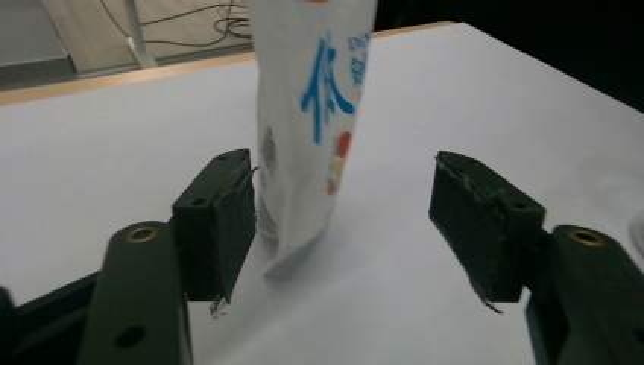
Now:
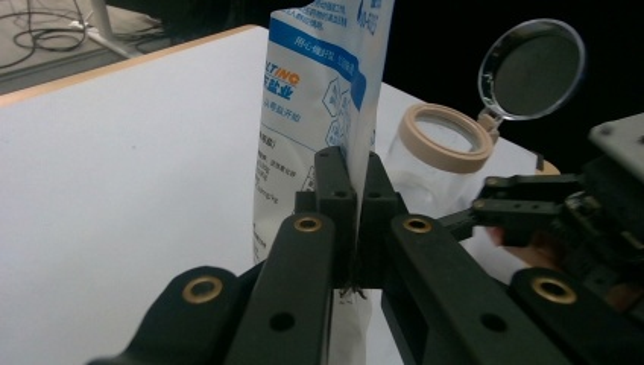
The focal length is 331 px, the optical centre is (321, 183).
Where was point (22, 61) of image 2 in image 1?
[216, 42]
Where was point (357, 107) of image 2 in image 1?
moved
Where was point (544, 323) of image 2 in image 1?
on the gripper
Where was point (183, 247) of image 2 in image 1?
[404, 234]
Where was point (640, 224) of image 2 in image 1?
out of view
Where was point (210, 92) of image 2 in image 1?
[420, 78]
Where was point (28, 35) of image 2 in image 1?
[224, 22]
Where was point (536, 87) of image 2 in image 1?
out of view
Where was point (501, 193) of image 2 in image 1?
moved
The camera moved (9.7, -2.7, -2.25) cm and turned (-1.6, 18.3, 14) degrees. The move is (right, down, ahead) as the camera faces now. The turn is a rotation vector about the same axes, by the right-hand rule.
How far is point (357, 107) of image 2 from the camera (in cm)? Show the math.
In image 1: it moved, so can't triangulate
Depth ≈ 9.2 cm
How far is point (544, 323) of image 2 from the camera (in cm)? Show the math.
In image 1: it moves with the camera, so can't triangulate
Depth ≈ 5.3 cm
